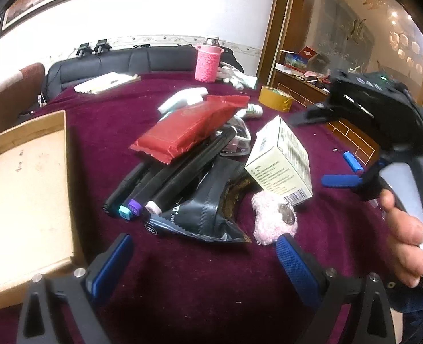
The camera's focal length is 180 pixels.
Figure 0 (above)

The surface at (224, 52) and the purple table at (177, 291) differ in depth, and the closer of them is the purple table at (177, 291).
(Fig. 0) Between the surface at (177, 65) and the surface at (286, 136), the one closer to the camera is the surface at (286, 136).
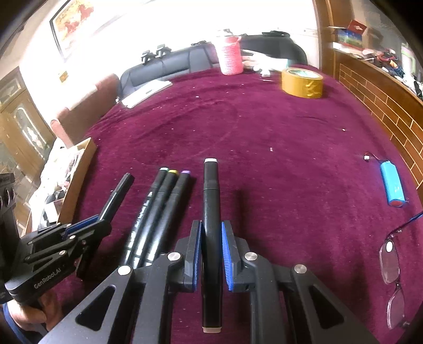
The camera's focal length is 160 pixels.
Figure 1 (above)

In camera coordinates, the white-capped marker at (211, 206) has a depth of 5 inches.
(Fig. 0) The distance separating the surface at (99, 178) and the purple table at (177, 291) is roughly 6 inches.
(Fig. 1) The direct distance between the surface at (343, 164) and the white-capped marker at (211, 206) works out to 8 inches.
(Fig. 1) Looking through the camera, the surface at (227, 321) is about 4 inches away.
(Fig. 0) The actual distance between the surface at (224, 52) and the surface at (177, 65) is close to 19 inches.
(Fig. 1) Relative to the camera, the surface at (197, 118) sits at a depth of 13 inches.
